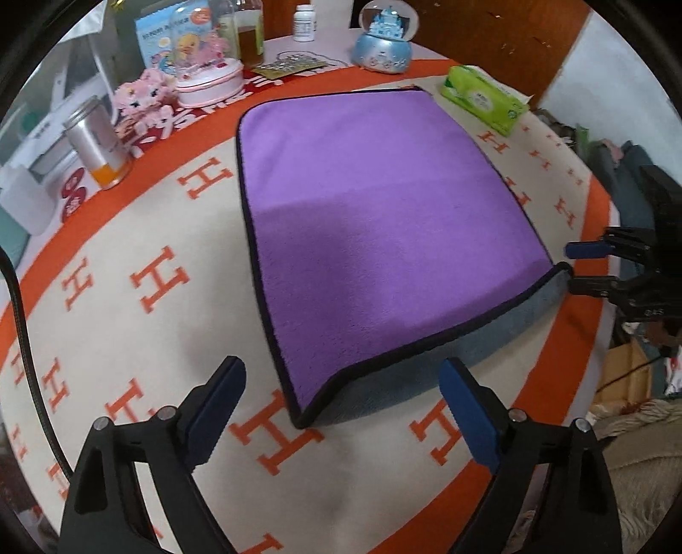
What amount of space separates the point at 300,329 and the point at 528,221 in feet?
0.903

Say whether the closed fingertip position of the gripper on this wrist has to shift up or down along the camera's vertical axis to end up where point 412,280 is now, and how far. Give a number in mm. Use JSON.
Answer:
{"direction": "up", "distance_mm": 41}

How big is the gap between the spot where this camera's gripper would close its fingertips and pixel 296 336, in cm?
4.8

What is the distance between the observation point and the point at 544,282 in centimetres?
17.7

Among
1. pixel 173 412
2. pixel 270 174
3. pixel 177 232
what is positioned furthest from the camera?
pixel 270 174

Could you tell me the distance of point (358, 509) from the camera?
133 mm

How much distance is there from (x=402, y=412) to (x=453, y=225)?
16.4 cm

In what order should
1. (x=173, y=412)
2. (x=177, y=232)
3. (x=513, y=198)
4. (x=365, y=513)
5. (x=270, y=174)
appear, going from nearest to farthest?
(x=173, y=412) < (x=365, y=513) < (x=177, y=232) < (x=270, y=174) < (x=513, y=198)

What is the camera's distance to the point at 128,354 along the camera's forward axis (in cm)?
15.1

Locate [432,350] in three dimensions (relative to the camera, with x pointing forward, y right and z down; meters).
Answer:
(0.152, 0.058, 0.039)

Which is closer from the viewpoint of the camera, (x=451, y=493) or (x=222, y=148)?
(x=451, y=493)

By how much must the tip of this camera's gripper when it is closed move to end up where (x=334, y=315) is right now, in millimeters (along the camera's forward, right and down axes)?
(46, -3, -17)

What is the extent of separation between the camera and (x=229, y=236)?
0.640ft

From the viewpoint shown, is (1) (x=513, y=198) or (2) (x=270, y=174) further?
(1) (x=513, y=198)

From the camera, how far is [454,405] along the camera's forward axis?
0.091m

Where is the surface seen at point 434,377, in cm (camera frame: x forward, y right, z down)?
(15.4, 6.1, 5.7)

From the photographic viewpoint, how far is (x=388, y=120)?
0.870ft

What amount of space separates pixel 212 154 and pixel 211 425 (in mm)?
260

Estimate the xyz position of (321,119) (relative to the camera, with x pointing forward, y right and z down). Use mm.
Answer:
(252, -21, -191)

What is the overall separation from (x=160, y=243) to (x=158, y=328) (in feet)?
0.247

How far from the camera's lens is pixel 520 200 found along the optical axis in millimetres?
256

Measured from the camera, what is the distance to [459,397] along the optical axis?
87 millimetres

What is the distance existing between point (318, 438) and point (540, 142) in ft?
1.947

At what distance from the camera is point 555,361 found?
0.186 meters

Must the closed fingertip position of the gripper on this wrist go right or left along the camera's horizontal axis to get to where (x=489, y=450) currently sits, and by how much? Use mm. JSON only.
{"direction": "right", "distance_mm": 46}

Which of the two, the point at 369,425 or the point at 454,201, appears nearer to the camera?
the point at 369,425

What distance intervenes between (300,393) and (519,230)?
10.46 inches
